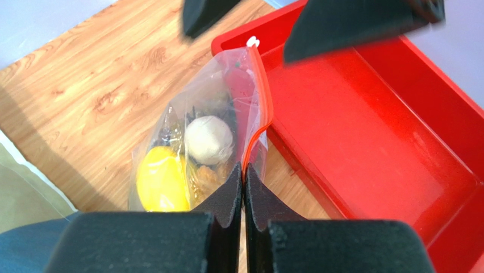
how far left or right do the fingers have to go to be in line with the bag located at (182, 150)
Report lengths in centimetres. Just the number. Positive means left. 5.8
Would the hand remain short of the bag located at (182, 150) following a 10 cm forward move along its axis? no
